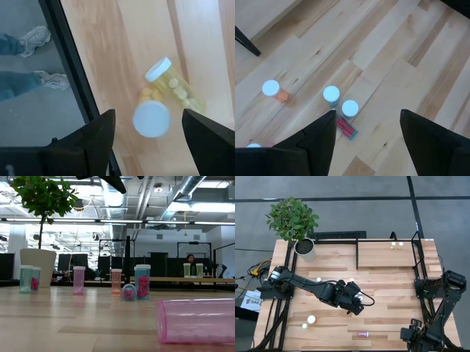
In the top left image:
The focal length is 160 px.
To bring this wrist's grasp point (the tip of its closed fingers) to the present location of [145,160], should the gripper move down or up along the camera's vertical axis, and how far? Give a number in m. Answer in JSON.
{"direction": "down", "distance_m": 0.069}

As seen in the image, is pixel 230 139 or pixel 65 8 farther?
pixel 65 8

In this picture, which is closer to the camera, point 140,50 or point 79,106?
point 140,50

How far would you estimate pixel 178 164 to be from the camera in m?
0.18

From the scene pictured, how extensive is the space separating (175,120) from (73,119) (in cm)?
103.3

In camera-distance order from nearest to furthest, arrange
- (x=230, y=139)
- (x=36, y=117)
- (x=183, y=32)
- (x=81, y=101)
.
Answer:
1. (x=230, y=139)
2. (x=183, y=32)
3. (x=81, y=101)
4. (x=36, y=117)

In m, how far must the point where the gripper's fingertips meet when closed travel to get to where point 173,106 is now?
0.07

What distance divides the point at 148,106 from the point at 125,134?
0.09m

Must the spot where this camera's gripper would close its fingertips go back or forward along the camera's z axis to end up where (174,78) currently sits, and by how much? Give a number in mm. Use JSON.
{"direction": "forward", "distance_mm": 51}

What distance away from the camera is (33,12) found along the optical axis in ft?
3.28

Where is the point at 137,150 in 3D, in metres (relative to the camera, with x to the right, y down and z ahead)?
(0.024, 0.075, 0.188)

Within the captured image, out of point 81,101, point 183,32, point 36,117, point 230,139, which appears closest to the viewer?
point 230,139

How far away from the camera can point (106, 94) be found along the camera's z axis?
17.7 centimetres

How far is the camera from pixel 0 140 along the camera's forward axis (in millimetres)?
1301

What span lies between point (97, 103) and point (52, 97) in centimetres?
101.0

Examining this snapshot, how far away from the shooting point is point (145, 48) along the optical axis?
0.16m

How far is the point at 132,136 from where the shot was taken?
0.607 ft

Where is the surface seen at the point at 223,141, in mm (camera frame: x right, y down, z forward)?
(43, 21, 59)

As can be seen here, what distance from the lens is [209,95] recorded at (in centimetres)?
15.6

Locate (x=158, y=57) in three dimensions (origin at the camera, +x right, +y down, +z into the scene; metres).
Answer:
(0.041, -0.031, 0.156)

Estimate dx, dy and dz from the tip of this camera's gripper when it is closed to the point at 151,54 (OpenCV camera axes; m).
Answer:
(0.012, -0.053, 0.050)

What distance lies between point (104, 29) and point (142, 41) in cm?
4.0

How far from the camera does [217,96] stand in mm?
155

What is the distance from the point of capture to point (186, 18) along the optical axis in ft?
0.47

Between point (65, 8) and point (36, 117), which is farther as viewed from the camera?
point (36, 117)

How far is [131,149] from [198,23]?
155 millimetres

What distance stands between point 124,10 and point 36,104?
1.16 m
